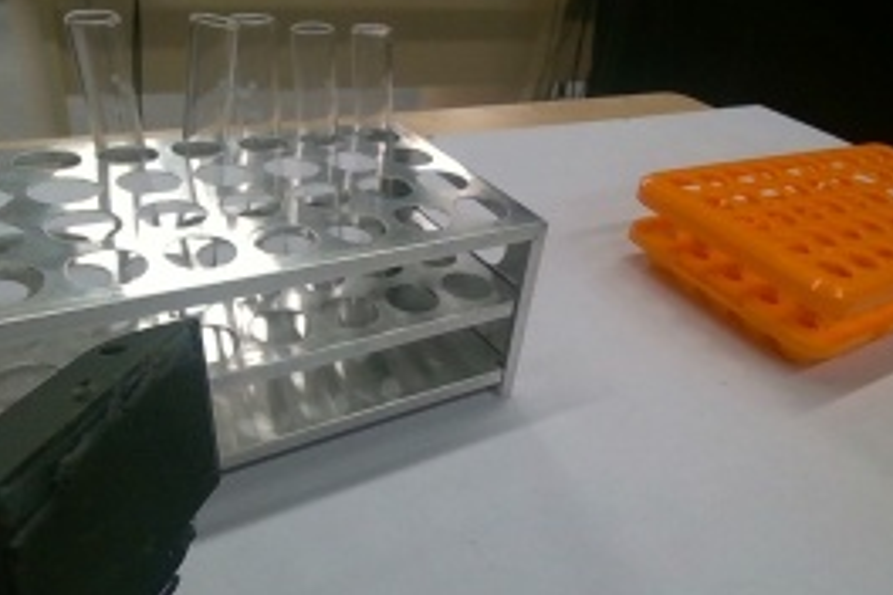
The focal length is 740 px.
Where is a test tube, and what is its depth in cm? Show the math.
Pixel: (96, 35)
Endpoints: (91, 10), (126, 158)
Apparent size = sqrt((126 - 91)^2 + (158 - 10)^2) = 152 px
Actual size: about 4.6 cm
Depth = focal length * actual size / apparent size = 740 * 4.6 / 152 = 22.4 cm
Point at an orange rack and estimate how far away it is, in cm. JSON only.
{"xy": [833, 241], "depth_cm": 34.7}
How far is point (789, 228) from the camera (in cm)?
35.1
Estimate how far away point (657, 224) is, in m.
0.386
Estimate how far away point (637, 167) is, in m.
0.526
